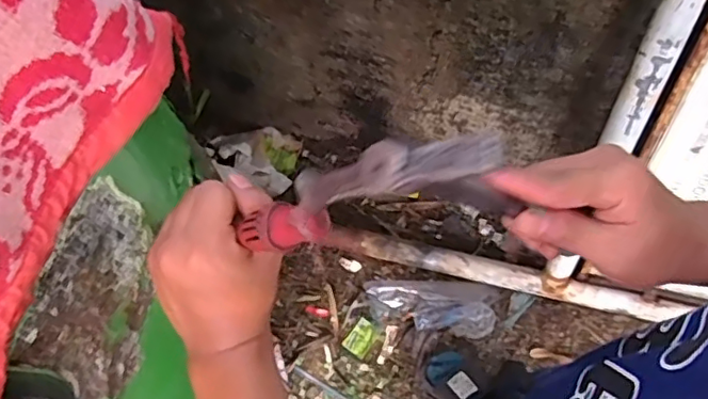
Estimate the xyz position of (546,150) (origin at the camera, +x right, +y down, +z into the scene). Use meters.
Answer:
(0.426, -0.107, 1.373)

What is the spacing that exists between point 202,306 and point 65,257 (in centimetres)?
11.8

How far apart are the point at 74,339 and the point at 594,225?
1.148 ft

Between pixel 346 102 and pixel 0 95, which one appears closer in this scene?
pixel 0 95

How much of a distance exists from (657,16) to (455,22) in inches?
14.33

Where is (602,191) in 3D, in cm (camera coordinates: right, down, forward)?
(13.2, -0.4, 32.9)

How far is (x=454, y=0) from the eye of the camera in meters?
1.10

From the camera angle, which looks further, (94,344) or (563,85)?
(563,85)

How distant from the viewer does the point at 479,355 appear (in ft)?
4.51

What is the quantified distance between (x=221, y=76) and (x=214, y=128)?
0.649 ft

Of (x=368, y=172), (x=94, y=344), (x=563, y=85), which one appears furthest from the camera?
(x=563, y=85)

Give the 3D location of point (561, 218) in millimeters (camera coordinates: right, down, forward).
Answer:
(112, 10, 334)

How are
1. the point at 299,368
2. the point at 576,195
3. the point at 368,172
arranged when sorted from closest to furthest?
the point at 368,172 → the point at 576,195 → the point at 299,368

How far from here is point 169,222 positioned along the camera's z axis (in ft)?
1.23

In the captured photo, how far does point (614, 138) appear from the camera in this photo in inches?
40.69

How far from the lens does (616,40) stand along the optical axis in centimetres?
108.5

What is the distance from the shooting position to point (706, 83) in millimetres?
967

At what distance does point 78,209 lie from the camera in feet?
1.39

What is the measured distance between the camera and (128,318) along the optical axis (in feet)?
1.62

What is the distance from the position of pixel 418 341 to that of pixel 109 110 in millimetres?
1103

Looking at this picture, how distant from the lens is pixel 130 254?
0.48 m

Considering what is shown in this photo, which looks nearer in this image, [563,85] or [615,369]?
[615,369]

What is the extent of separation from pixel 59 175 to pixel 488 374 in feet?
3.78
